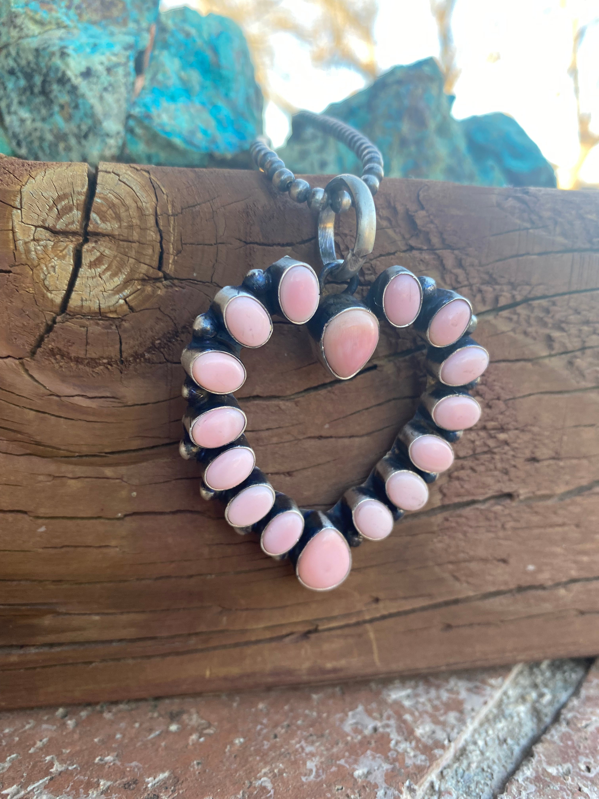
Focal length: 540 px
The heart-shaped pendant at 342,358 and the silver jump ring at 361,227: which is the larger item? the heart-shaped pendant
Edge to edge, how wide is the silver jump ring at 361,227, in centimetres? about 0.9 cm
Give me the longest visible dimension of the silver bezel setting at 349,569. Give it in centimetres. about 1.2 cm
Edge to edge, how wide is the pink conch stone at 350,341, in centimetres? about 0.8 cm
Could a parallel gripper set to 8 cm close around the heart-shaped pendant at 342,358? yes
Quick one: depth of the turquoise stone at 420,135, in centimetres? about 14.3 cm
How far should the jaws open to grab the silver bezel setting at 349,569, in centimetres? about 0.8 cm
